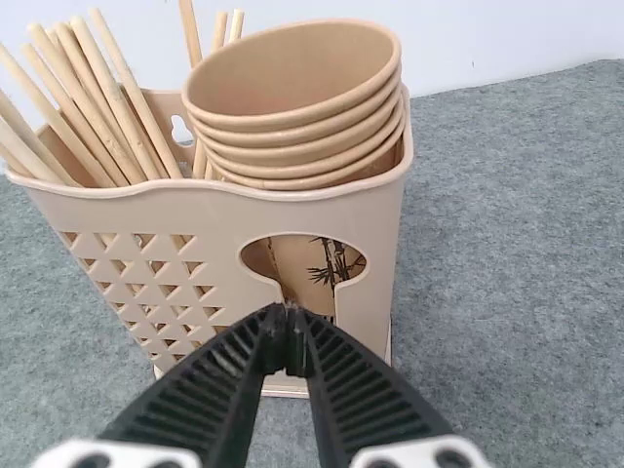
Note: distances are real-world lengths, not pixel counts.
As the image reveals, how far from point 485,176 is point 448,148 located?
0.140ft

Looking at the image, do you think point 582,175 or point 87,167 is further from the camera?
point 582,175

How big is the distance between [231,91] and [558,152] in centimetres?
27.9

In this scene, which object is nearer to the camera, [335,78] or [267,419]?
[335,78]

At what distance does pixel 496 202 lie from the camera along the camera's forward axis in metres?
0.316

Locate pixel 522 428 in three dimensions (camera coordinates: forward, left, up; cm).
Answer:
(21.7, -10.4, -9.7)

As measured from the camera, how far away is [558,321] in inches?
9.84

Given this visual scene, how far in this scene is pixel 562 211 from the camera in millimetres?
302

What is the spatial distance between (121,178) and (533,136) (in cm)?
31.4

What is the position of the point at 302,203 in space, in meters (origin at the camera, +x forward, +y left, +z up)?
(0.140, 0.002, 0.008)

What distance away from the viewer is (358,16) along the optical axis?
0.386m

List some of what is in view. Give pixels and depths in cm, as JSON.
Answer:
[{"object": "basket", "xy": [147, 264], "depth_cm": 17.6}, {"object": "cups", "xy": [293, 88], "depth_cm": 17.7}, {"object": "standing chopsticks", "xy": [79, 108], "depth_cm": 17.4}]

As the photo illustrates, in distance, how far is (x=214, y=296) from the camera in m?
0.192

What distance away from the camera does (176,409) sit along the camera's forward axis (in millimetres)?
87

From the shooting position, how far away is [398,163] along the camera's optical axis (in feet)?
0.476

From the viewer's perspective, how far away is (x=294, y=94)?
0.179 meters

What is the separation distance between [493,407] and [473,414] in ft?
0.037
